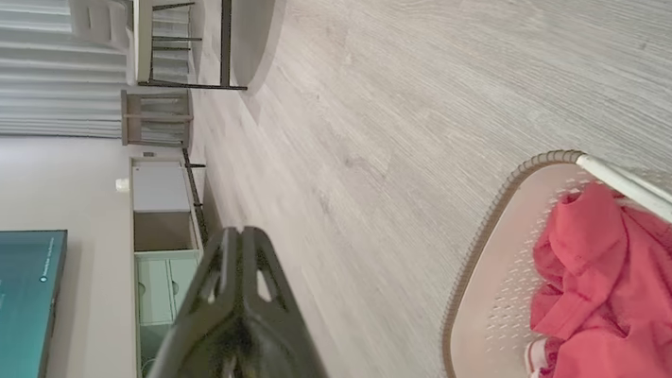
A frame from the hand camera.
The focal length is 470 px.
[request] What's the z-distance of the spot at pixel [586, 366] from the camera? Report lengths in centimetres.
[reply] 49.1
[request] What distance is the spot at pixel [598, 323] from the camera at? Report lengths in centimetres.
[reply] 48.7
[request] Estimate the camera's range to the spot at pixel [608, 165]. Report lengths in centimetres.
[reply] 38.1
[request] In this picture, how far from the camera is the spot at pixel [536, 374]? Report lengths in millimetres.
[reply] 542
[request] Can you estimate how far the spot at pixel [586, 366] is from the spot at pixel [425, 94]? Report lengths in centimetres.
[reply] 47.8
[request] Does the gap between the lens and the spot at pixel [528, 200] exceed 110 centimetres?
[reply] No.
